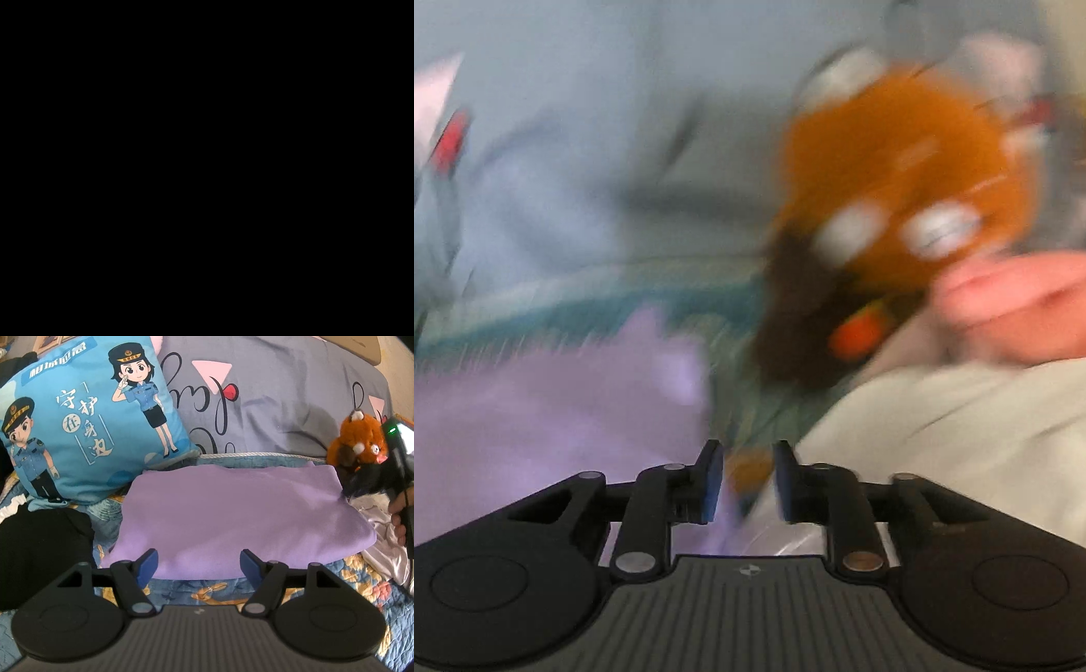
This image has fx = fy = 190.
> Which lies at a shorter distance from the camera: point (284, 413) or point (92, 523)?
Point (92, 523)
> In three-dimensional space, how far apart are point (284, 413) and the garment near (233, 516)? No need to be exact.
37 cm
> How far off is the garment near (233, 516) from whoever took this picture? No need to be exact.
27 cm
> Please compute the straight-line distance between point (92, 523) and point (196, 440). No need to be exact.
33 cm
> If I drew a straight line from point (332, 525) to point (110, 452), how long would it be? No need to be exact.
40 cm
